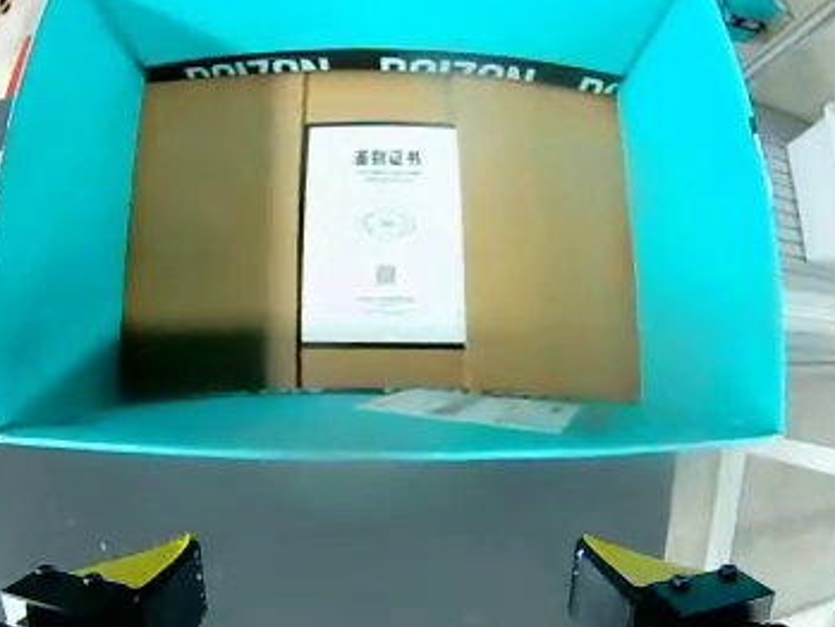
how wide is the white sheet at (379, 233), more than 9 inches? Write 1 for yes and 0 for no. 0
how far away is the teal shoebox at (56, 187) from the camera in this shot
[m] Maybe 0.241 meters.
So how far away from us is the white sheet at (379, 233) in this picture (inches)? I'd estimate 13.6 inches.
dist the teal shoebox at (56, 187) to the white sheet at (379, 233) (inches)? 8.7 inches or so.
